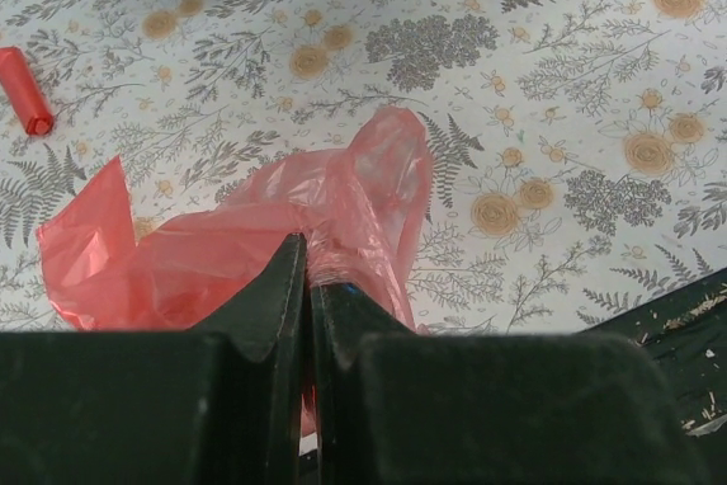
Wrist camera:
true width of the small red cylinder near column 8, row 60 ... 3.1 cm.
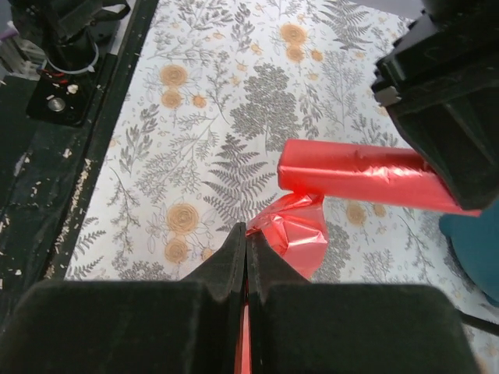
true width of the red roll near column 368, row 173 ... 3.2 cm.
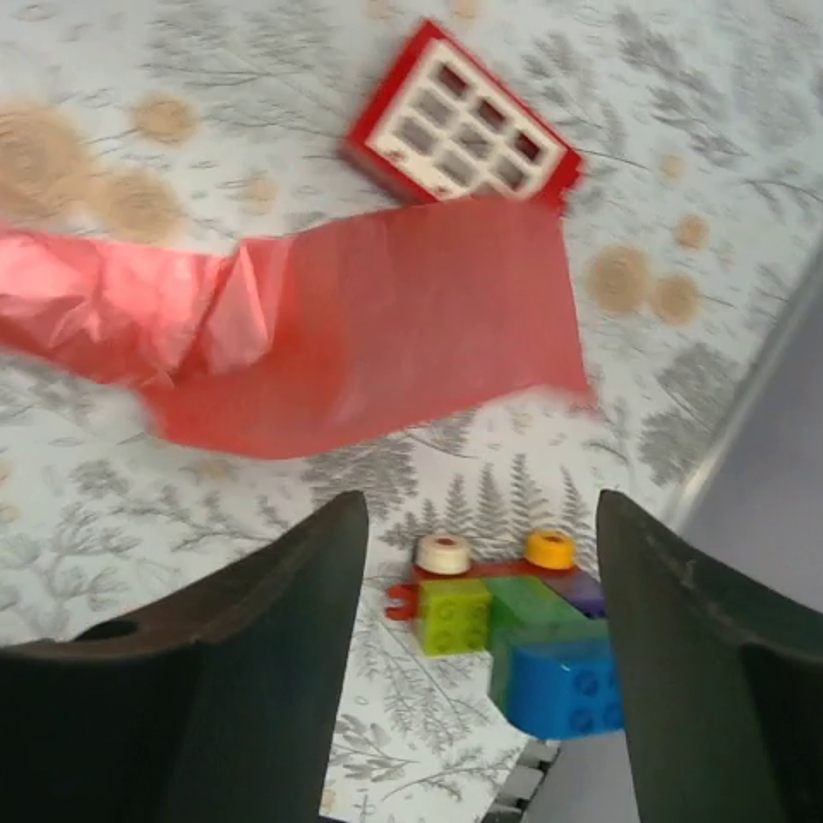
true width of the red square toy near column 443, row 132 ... 8.0 cm.
